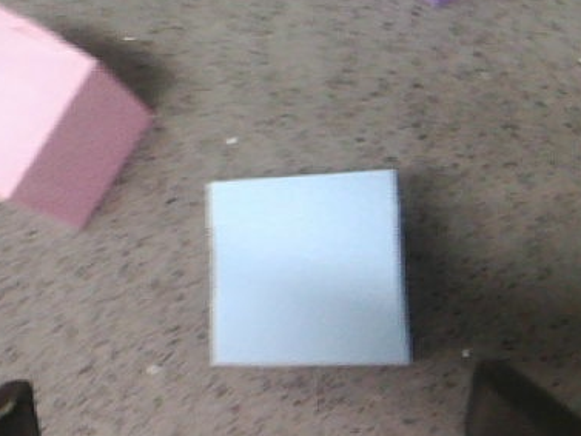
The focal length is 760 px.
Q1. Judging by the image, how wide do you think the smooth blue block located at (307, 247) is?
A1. 58mm

